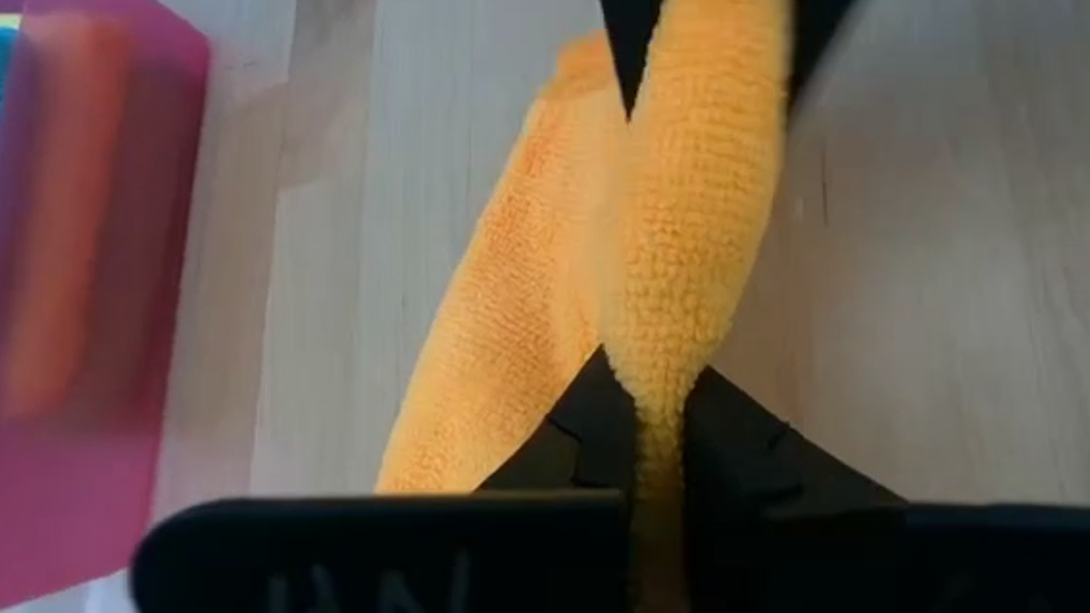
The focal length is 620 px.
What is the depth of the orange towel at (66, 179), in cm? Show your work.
True span ≈ 14.9 cm
Opposite edges: (52, 409), (77, 14)
Apparent span = √((77 − 52)² + (409 − 14)²) = 396 px
Depth = focal length × true span ÷ apparent span = 620 × 14.9 ÷ 396 = 23.3 cm
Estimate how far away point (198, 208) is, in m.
0.264
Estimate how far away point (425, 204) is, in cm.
20.3
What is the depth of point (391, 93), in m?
0.222
